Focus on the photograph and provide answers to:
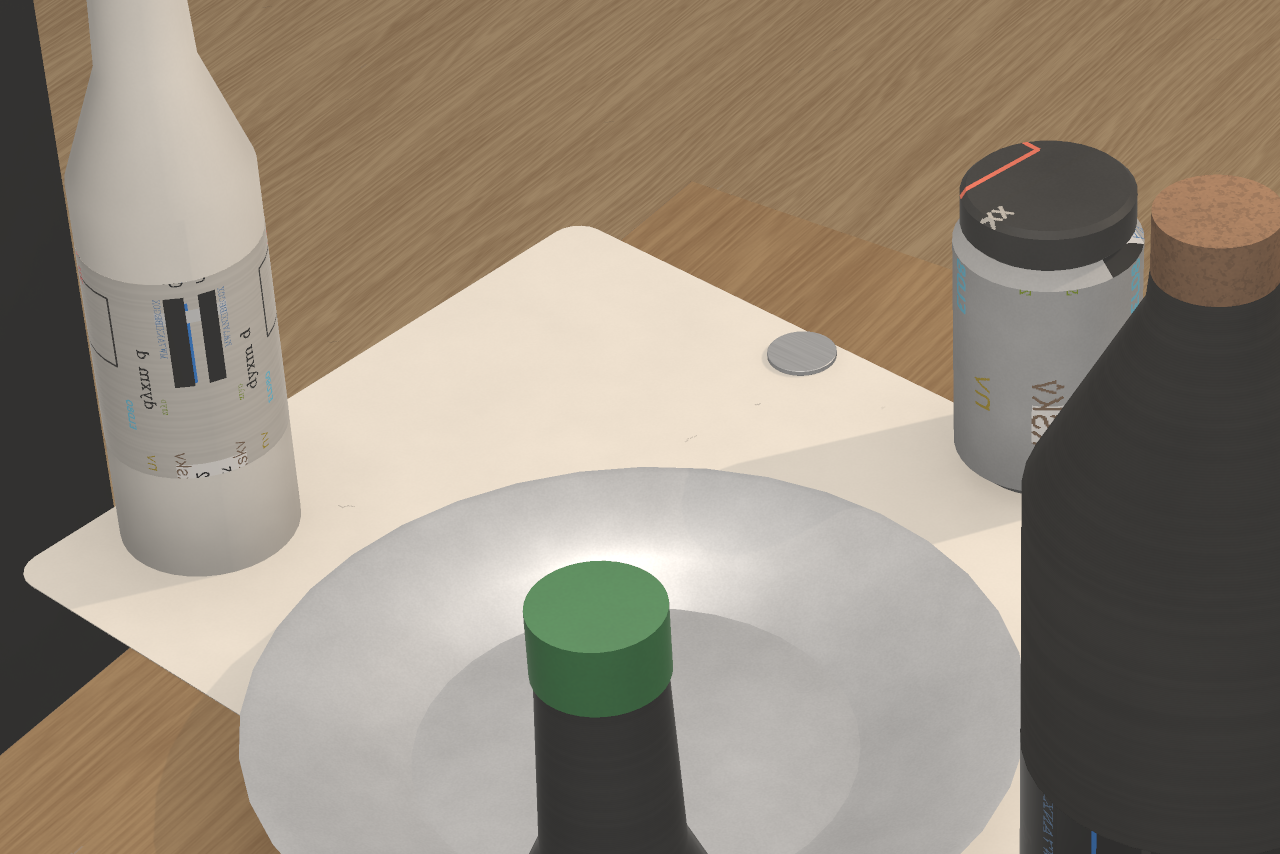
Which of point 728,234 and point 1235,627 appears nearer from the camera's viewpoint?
point 1235,627

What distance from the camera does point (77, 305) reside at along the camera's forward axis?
5.936ft

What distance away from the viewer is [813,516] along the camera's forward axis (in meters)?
1.331

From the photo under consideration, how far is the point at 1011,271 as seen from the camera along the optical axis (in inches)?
51.70

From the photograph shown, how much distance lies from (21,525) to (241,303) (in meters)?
0.549

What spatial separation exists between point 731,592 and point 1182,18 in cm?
167.7

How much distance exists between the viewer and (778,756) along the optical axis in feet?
4.140

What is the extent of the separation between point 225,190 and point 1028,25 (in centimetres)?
171.1

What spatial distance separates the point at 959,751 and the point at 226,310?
266mm

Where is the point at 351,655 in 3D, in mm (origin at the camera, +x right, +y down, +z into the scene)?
(-90, 71, 1295)

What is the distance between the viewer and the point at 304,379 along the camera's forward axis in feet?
8.627

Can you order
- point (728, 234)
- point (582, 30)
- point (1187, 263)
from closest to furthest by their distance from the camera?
point (1187, 263)
point (728, 234)
point (582, 30)

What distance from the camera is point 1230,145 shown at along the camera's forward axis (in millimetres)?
2792

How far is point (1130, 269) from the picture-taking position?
1.319 metres

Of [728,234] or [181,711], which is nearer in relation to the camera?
[181,711]

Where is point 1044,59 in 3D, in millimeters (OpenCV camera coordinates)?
(280, -255, 2891)

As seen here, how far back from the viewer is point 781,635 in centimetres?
130.8

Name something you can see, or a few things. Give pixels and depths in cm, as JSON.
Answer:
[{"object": "jar", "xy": [1036, 292], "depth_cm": 131.0}, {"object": "plate", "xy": [773, 679], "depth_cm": 129.1}]
